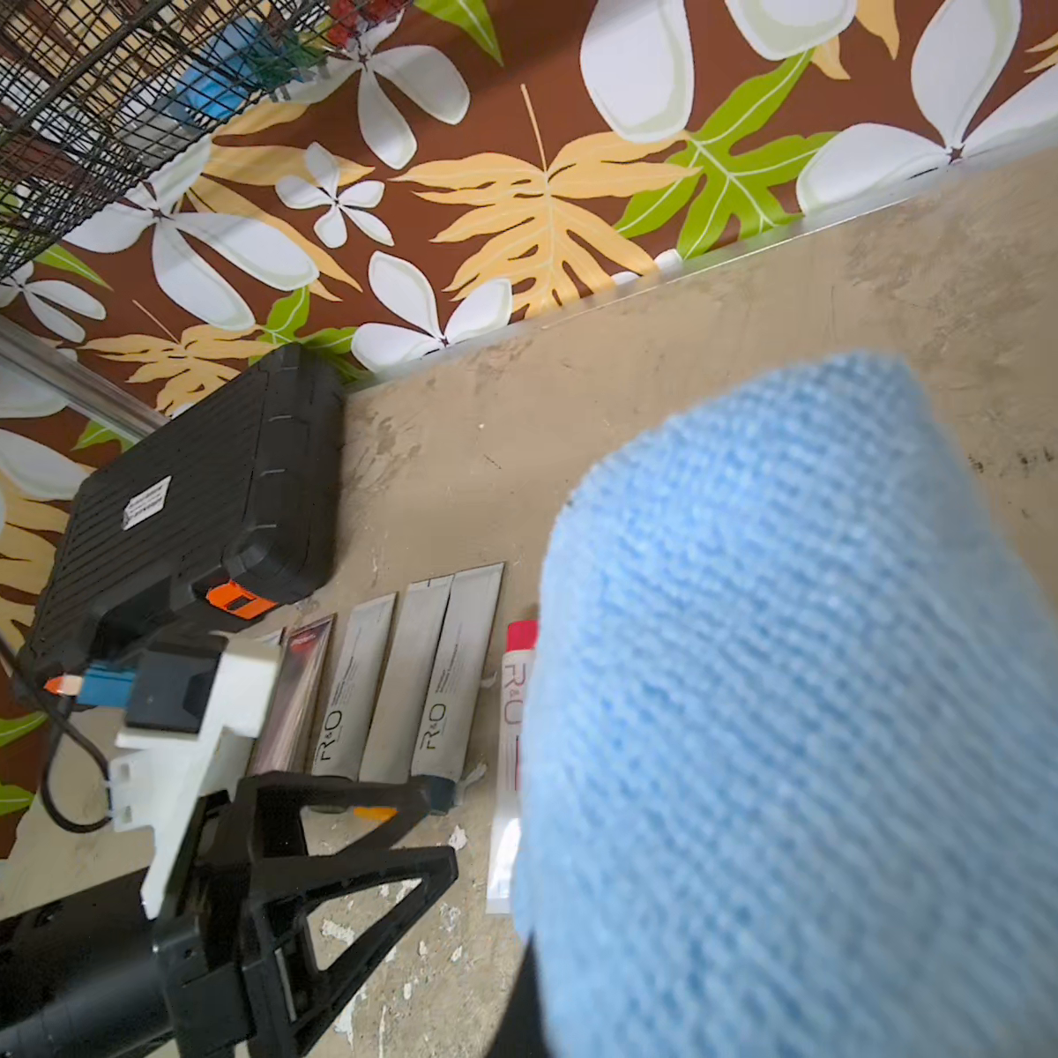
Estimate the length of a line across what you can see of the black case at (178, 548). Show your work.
True size: about 38.4 cm
Edge pixels: (20, 656), (342, 437)
Size in the image = sqrt((342 - 20)^2 + (656 - 437)^2) = 389 px
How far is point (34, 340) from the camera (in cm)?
70.9
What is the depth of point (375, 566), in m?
0.544
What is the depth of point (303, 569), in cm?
53.4
